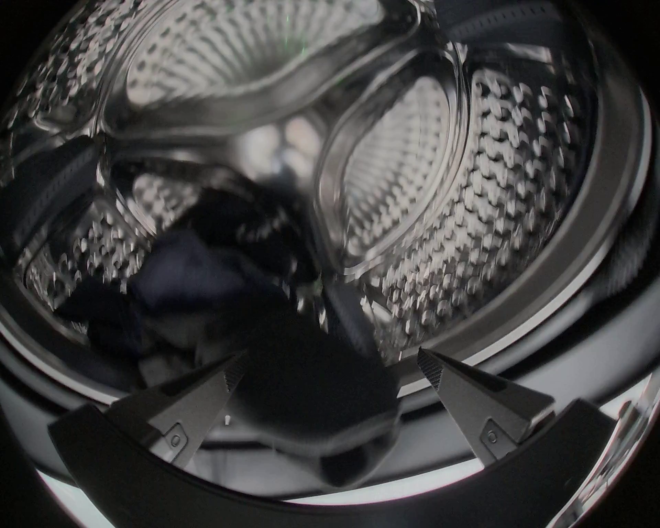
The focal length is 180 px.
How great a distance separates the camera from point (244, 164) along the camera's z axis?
16.0 cm

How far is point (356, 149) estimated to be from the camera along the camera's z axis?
0.563ft

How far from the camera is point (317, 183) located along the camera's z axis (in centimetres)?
18.8

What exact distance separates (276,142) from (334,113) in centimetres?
6.2

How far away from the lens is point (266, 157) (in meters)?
0.158

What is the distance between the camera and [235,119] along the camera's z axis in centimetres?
12.4

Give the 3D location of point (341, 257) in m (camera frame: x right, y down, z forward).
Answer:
(0.021, -0.010, 0.304)

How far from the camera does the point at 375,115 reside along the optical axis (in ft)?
0.482

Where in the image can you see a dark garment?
(308, 392)

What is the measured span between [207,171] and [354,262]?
25.7 centimetres

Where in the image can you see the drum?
(440, 172)

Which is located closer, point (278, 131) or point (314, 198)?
point (278, 131)

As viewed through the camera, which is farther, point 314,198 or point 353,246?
point 353,246

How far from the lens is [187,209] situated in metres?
0.181

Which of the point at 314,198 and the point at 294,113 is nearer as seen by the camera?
the point at 294,113

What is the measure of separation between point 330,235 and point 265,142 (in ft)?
0.492

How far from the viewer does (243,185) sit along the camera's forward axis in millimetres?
178

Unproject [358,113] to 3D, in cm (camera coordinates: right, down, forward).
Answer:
(2.9, -14.6, 14.2)
